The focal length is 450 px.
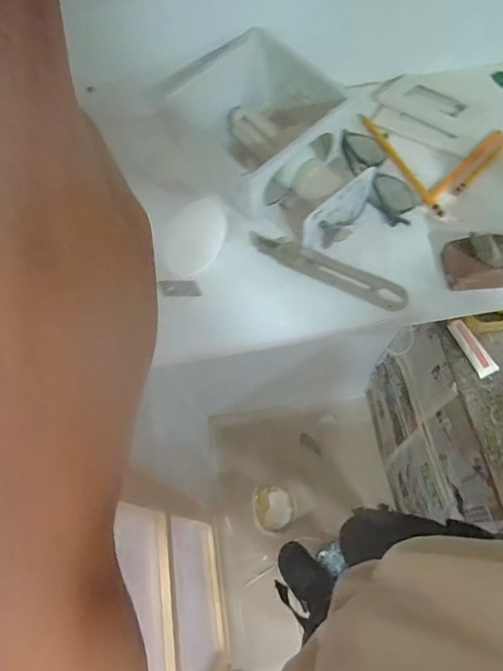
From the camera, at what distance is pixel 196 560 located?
5.047 ft

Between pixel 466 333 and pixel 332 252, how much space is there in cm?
75.8

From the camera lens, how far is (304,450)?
2032 millimetres

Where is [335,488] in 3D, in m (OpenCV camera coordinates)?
(0.370, 0.675, 1.994)

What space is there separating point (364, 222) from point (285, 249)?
96 mm

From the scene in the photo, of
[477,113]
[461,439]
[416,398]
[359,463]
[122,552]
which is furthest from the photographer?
[359,463]

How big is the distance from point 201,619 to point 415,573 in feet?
4.374

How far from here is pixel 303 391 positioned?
2036 mm

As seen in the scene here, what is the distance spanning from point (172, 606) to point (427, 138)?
0.941 meters

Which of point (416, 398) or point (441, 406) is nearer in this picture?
point (441, 406)

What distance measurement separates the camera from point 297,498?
1.945m

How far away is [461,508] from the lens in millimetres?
1208

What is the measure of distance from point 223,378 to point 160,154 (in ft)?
4.908

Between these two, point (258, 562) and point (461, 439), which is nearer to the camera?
point (461, 439)

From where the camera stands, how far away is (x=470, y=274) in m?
0.434

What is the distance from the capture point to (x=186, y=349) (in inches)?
17.93

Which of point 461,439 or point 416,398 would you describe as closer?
point 461,439

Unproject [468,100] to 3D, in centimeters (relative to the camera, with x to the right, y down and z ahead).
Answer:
(26.5, -28.8, 55.4)

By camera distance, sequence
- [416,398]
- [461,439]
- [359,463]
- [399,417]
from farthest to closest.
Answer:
[359,463]
[399,417]
[416,398]
[461,439]

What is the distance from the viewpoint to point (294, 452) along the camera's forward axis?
2032 mm

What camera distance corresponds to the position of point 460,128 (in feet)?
1.724

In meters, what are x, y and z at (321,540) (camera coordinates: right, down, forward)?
(0.281, 0.821, 1.813)

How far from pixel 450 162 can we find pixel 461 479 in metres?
0.954
